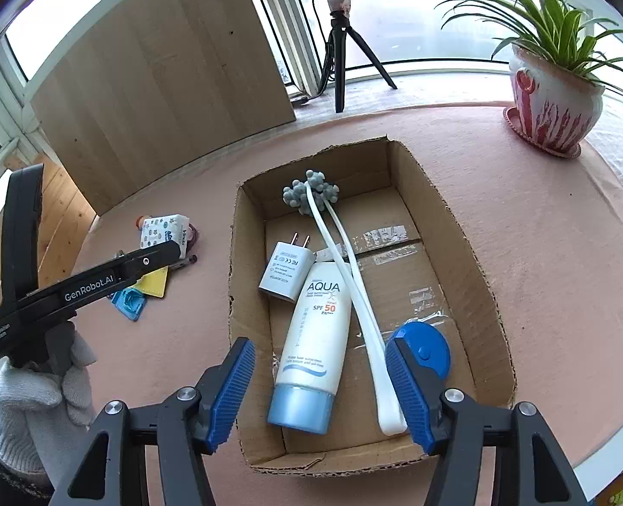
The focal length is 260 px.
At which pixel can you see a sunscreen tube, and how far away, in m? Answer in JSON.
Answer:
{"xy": [313, 341], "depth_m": 0.180}

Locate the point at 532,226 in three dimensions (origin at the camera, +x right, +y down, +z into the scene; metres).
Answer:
(0.238, -0.034, 0.213)

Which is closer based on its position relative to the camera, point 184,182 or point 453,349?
point 453,349

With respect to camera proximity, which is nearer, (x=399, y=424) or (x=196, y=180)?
(x=399, y=424)

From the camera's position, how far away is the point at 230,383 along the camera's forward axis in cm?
8.2

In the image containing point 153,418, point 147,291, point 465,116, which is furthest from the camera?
point 465,116

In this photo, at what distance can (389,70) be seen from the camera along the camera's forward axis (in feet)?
1.579

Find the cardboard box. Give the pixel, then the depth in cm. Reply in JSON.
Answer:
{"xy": [447, 255], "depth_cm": 19.0}

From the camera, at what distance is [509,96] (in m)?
0.365

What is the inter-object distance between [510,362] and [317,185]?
21.5 cm

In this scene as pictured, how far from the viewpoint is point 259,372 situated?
7.17 inches

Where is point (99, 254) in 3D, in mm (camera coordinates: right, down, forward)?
(-443, -8, 423)

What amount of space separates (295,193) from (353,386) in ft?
0.597

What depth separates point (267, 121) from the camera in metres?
0.444

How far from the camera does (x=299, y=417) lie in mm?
146

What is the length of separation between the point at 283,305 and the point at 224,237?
0.440ft

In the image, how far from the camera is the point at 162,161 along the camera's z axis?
469 millimetres

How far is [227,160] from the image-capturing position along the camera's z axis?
0.424 meters

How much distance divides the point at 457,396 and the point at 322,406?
109 millimetres
